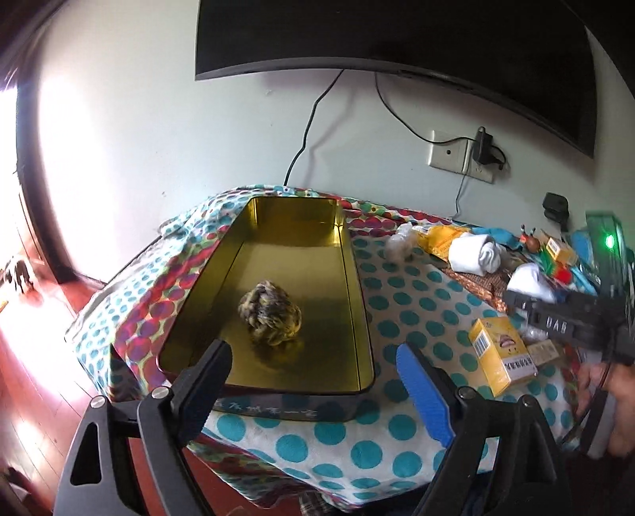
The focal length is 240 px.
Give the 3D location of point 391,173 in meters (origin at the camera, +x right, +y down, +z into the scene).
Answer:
(0.175, -0.226, 0.495)

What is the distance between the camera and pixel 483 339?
0.20 meters

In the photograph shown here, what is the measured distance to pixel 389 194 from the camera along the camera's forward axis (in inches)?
20.70

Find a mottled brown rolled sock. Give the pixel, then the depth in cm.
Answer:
(270,315), 19.3 cm

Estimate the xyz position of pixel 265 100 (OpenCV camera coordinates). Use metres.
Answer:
(-0.109, -0.393, 0.442)

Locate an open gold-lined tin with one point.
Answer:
[359,313]

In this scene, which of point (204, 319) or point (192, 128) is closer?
point (204, 319)

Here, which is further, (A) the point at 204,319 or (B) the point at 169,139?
(B) the point at 169,139

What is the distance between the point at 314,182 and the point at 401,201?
0.21 metres

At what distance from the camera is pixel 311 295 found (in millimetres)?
281

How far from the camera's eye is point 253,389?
5.36 inches

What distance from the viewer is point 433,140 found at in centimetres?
42.4

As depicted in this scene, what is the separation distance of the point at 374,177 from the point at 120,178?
2.771 ft

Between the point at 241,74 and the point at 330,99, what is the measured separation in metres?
0.20

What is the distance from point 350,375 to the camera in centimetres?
19.8

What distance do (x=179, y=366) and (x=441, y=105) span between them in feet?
2.02

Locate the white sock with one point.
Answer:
(530, 280)

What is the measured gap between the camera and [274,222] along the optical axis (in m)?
0.42

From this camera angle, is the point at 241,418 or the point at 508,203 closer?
the point at 241,418

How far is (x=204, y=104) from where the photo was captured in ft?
1.50
